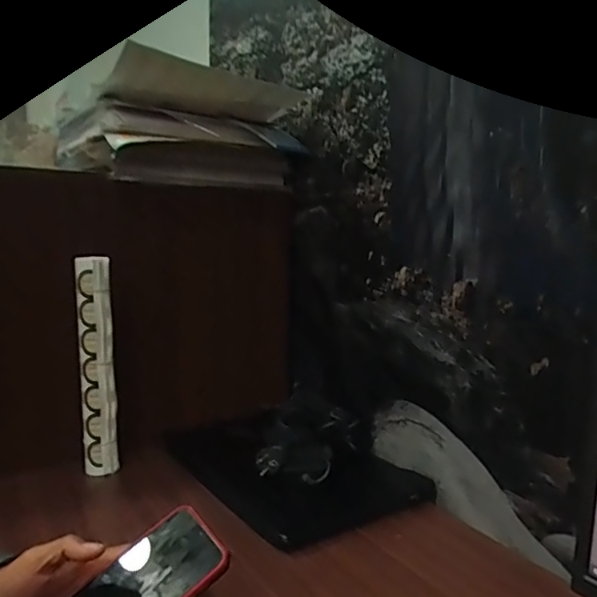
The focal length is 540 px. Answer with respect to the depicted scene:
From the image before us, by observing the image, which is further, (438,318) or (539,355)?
(438,318)

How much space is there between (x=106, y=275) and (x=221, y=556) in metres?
0.480

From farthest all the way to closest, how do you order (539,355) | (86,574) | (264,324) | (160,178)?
(264,324) → (160,178) → (539,355) → (86,574)

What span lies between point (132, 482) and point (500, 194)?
0.657m

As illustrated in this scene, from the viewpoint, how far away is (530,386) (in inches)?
25.05

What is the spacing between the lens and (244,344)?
1.073 m

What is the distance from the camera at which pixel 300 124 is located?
3.256 ft

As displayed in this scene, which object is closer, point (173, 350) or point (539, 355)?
point (539, 355)

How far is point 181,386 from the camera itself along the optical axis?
0.964 metres

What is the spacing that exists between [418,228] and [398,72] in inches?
9.06

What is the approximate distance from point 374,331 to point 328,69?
45.3 cm

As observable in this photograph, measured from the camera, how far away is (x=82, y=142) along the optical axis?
86.9 cm

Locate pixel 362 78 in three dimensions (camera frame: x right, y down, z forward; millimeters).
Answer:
(101, -346, 847)

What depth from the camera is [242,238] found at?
3.363ft

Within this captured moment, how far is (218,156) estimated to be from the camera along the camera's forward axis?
0.922m

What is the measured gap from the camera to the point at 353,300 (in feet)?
2.997

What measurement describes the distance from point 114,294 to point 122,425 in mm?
210

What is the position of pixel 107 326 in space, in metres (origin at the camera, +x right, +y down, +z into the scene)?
(-0.289, 0.043, 0.816)

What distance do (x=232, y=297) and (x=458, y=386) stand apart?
0.477 meters

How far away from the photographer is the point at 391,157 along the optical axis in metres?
0.811

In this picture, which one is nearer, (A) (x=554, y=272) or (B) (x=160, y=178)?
(A) (x=554, y=272)

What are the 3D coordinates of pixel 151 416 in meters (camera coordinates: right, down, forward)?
(-0.248, 0.199, 0.908)

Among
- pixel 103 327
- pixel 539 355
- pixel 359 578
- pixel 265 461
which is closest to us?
pixel 359 578
